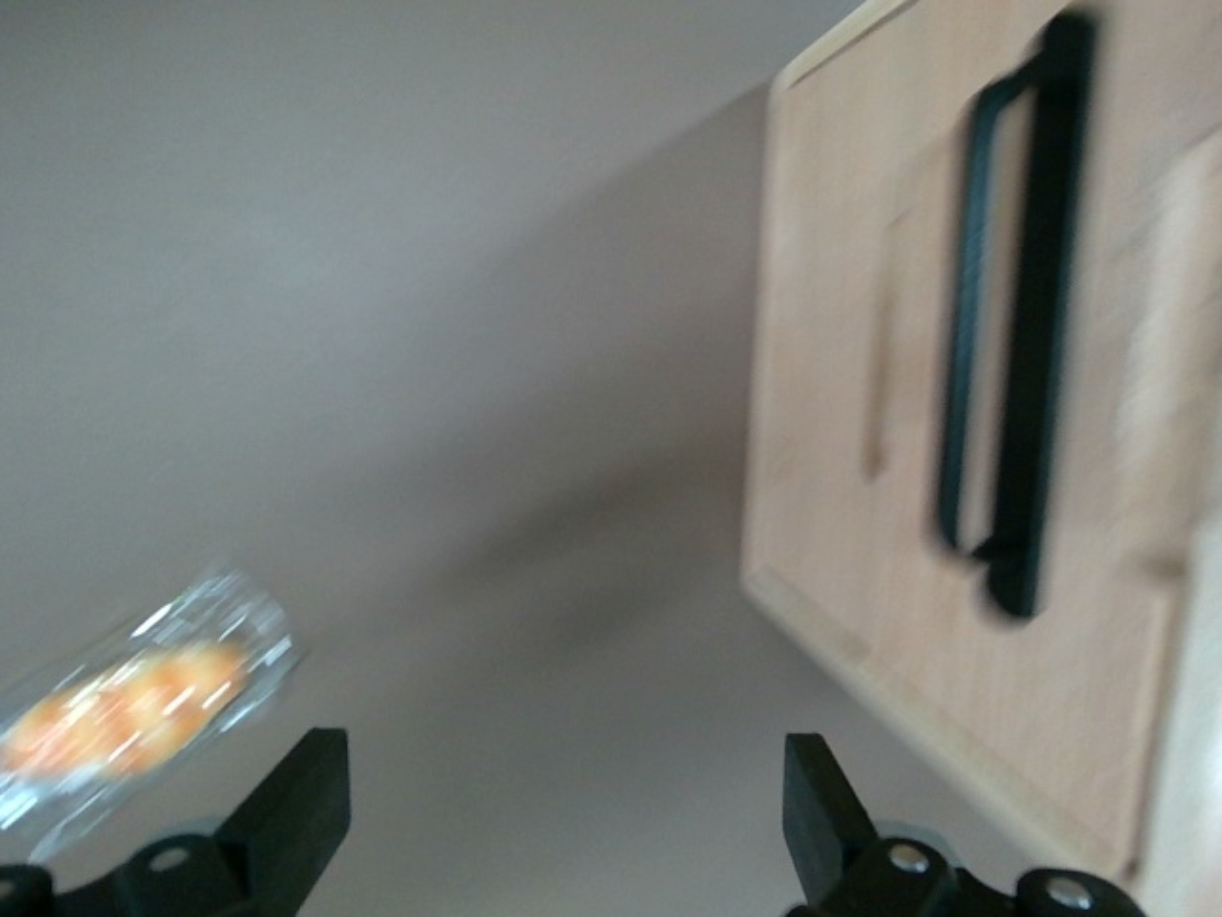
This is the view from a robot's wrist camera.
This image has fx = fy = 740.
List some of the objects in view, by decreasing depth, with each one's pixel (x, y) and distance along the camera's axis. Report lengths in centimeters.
- clear plastic snack package: [83, 734], 42.3 cm
- light wood cabinet: [1091, 726], 24.6 cm

